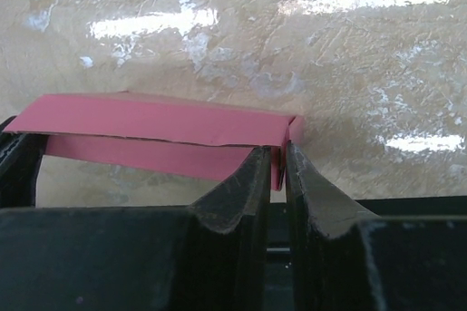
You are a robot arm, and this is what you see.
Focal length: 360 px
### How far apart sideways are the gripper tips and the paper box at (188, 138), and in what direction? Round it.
4 centimeters left

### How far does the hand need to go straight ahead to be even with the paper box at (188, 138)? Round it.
Approx. 1 centimeter

